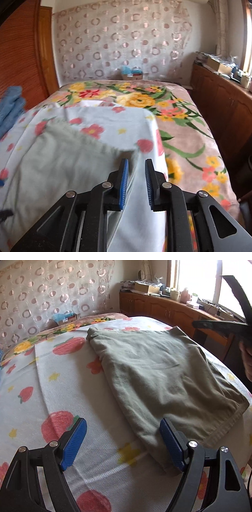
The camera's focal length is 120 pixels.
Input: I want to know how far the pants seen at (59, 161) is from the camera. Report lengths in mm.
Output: 204mm
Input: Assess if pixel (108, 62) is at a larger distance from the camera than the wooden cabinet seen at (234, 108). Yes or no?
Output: yes
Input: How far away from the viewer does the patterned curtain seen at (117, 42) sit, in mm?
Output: 1577mm
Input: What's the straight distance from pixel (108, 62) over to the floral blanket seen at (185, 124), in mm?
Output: 1610mm
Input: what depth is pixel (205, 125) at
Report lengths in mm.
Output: 687mm
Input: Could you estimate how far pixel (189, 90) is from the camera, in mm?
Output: 1702mm
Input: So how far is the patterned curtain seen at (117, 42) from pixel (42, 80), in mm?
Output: 1209mm
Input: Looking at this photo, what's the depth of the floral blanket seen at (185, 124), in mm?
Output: 716mm
